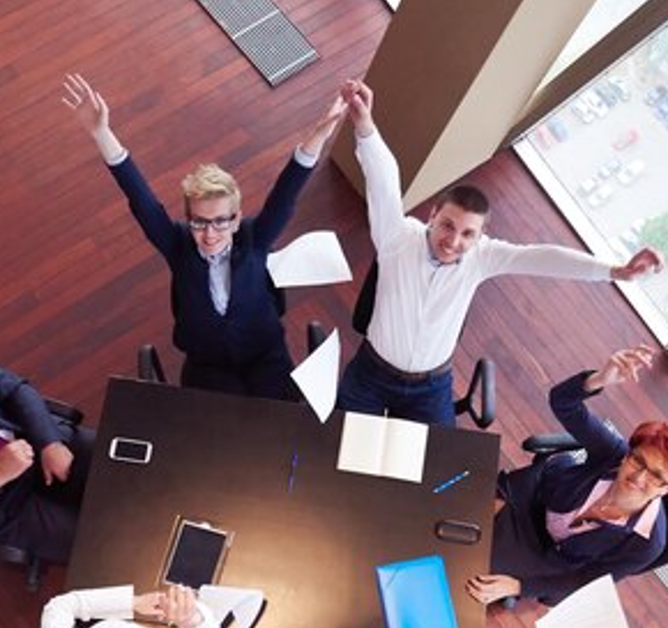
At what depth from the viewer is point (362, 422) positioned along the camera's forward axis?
10.2ft

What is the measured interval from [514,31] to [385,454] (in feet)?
4.54

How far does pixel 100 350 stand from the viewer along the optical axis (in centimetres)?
415

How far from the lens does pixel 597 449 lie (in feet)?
10.4

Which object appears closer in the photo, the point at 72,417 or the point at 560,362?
the point at 72,417

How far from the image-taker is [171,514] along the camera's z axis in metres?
2.93

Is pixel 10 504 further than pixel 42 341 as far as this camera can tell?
No

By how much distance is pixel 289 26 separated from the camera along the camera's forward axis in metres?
4.87

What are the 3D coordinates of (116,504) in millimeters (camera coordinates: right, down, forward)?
(-589, 518, 2913)

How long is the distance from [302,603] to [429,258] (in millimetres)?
1088

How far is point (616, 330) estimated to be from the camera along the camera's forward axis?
15.0 feet

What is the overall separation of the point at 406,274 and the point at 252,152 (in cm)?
145

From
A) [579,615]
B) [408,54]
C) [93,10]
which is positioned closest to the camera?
[579,615]

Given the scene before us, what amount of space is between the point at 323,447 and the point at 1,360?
62.7 inches

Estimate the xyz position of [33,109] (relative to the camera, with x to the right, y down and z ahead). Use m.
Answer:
(-1.26, -0.86, 4.49)

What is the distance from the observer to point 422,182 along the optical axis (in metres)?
4.27

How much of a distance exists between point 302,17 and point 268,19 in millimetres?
157

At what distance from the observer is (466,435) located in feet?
10.4

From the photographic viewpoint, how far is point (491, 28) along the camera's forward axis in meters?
3.49

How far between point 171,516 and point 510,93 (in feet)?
6.83

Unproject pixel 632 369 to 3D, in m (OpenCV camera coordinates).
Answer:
(0.81, 0.16, 3.17)

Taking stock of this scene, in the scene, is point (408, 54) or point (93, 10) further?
point (93, 10)

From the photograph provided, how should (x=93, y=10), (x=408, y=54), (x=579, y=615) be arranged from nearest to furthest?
(x=579, y=615), (x=408, y=54), (x=93, y=10)
